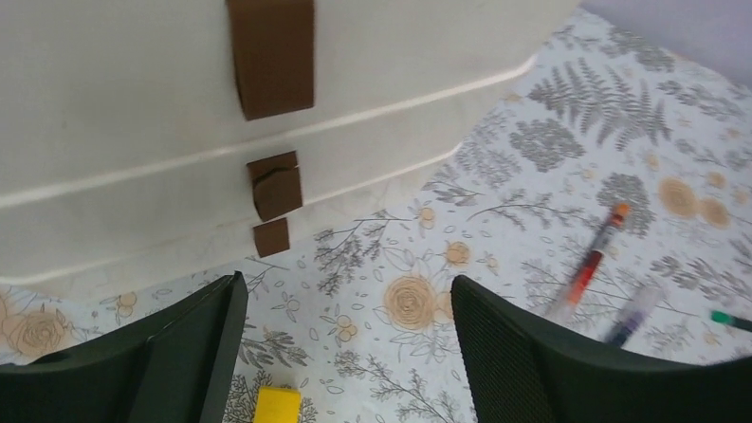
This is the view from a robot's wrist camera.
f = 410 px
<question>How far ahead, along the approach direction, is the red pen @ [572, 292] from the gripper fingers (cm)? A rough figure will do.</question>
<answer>~9 cm</answer>
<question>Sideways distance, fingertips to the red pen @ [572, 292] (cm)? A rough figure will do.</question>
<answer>18 cm to the right</answer>
